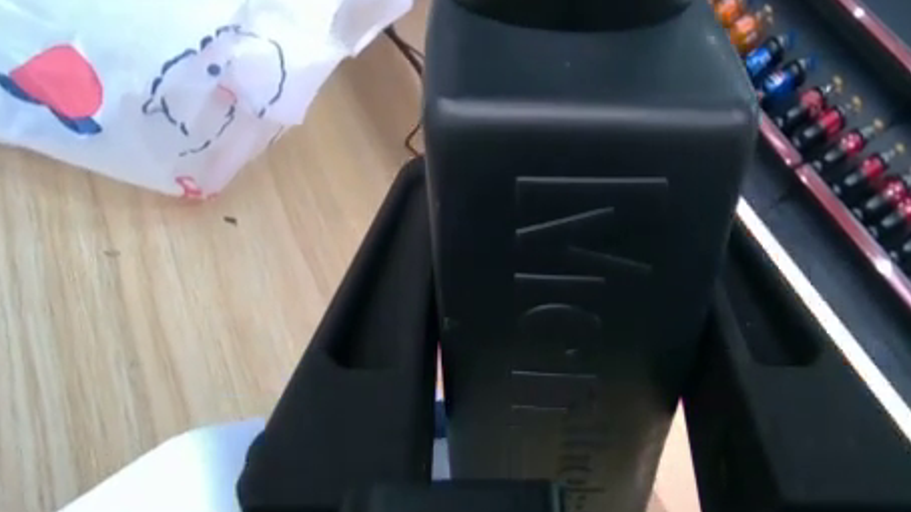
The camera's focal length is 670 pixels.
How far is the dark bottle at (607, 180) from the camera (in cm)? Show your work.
Actual size ≈ 3.1 cm
Endpoints: (427, 179), (738, 182)
Size in pixels = √((738 − 427)² + (182 − 179)²) = 311 px
Depth = focal length × actual size / size in pixels = 670 × 3.1 / 311 = 6.7 cm
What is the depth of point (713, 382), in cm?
8.3
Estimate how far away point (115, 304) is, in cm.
21.8
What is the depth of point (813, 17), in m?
1.772
